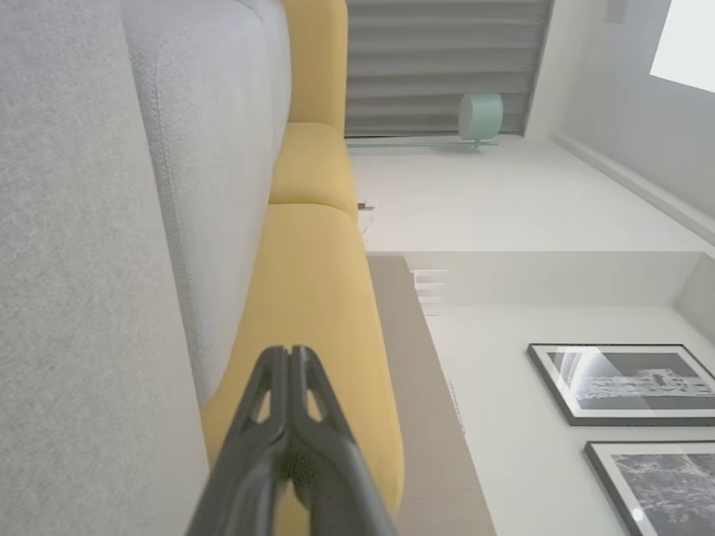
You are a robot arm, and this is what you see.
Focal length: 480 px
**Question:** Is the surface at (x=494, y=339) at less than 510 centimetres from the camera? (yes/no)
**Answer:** Yes

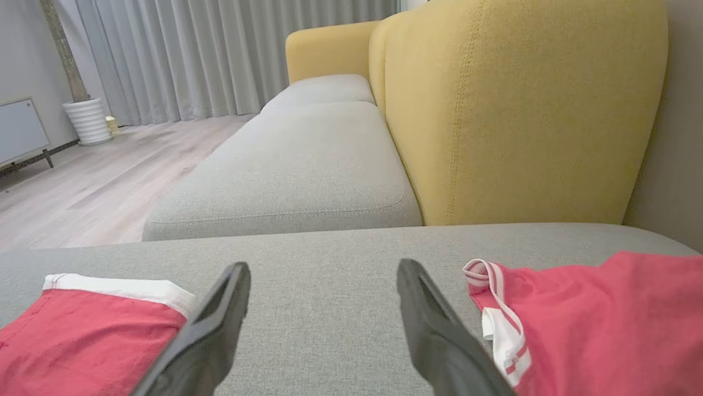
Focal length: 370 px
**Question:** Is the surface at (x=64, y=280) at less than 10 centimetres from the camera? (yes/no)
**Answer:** No

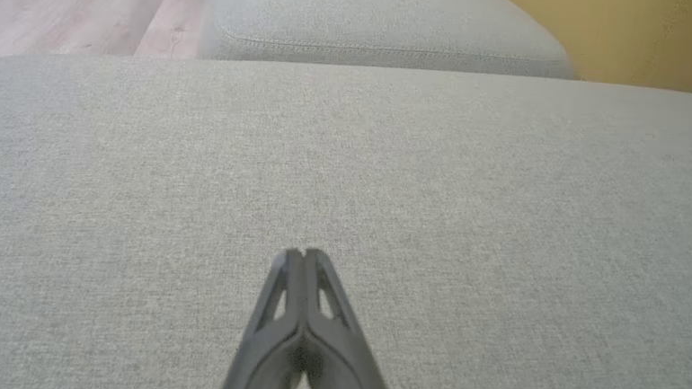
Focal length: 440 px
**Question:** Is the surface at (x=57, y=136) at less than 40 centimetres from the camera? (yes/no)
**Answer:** Yes

